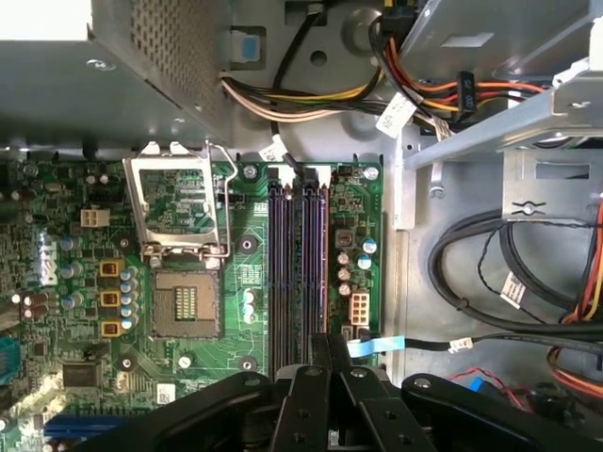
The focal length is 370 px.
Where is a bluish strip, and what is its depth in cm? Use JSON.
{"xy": [316, 265], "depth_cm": 21.8}
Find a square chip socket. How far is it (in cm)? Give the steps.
Location: (184, 301)
Opposite edges: (153, 304), (219, 304)
Size in pixels = 219 − 153 = 66 px
Real size ≈ 4.0 cm
Depth = focal length × real size / size in pixels = 370 × 4.0 / 66 = 22.4 cm
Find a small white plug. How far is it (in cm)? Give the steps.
Location: (358, 307)
Opposite edges: (359, 292), (359, 325)
Size in pixels = 325 − 292 = 33 px
Real size ≈ 1.9 cm
Depth = focal length × real size / size in pixels = 370 × 1.9 / 33 = 21.3 cm
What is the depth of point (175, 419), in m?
0.09
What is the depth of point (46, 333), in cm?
22.9
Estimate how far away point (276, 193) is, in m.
0.21
